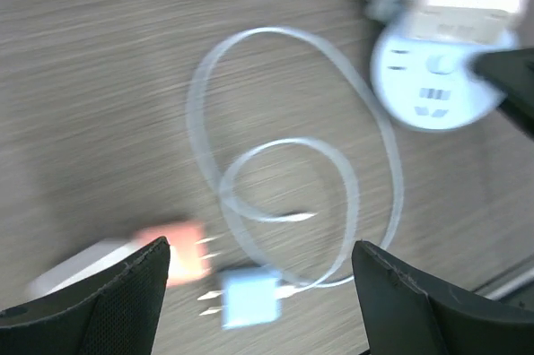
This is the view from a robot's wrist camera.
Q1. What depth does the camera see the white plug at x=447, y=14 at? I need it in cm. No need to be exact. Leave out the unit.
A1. 23

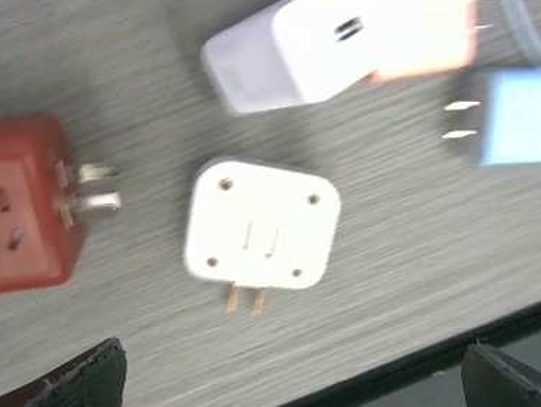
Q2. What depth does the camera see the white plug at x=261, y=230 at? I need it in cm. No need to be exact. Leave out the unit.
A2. 25

